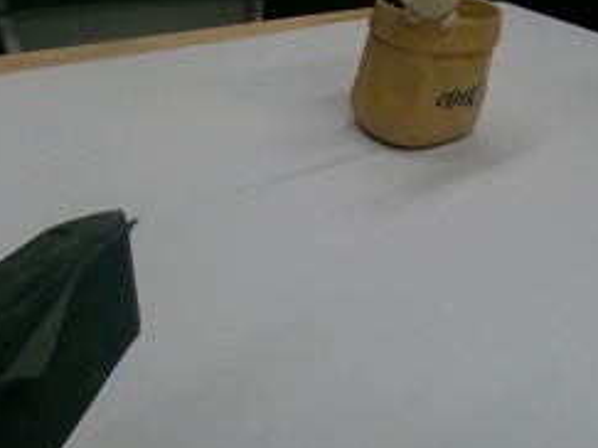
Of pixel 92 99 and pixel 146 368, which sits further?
pixel 92 99

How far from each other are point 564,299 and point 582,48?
1.292 feet

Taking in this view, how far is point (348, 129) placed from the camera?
33.9 centimetres

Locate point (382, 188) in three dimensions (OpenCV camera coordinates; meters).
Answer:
(0.045, -0.019, 0.285)

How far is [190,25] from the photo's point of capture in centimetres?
171.0

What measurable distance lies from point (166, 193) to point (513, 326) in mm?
174

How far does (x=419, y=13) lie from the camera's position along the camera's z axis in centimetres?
26.8

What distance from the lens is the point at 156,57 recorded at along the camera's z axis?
423 millimetres

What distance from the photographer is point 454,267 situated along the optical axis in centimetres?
23.5

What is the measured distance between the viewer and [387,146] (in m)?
0.323

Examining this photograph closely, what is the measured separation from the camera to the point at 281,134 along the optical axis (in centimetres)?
32.9

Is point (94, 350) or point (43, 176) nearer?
point (94, 350)

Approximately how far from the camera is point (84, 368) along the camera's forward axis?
0.075 metres

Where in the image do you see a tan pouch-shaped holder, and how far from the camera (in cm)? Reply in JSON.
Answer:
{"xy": [424, 72], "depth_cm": 28.8}

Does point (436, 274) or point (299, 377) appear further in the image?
point (436, 274)

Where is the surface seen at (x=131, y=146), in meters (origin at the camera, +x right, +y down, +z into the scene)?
(-0.094, -0.044, 0.309)

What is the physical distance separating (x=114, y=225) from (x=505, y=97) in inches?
14.73

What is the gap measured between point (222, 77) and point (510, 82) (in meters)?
0.230
